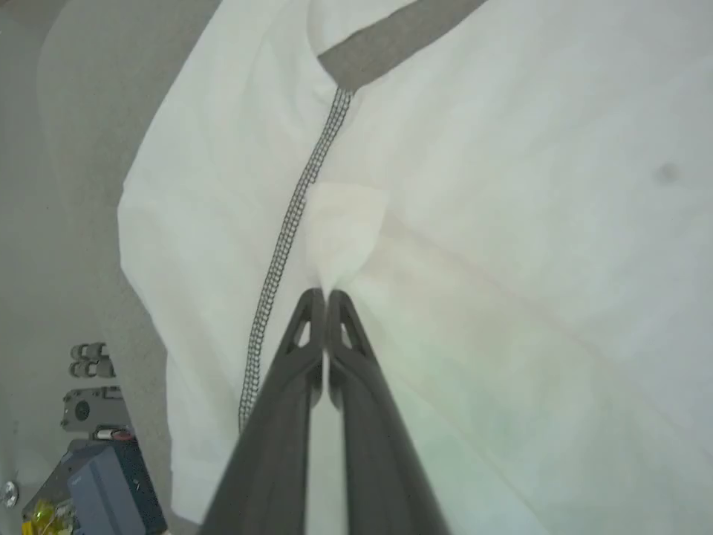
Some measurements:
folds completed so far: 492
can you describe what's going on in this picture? a dark two-fingered gripper is pinching a bit of white fabric that's spread over a grey surface. the fabric has a line of dark stitching running along it. some mechanical parts are visible down in the lower left corner.
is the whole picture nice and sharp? no, it's a bit soft and hazy
What distance separates the spot at (x=212, y=61) from the camera in centimeters? Just the number. 19.7
Which would the camera see as farther away: the spot at (x=575, y=325) or the spot at (x=486, y=99)? spot at (x=486, y=99)
What is the direct line distance between the spot at (x=604, y=244) and the garment at pixel (x=541, y=186) in centimeters? Just the number. 2.9
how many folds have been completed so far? 492 folds
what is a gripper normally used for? it's used for grabbing, holding and moving things.
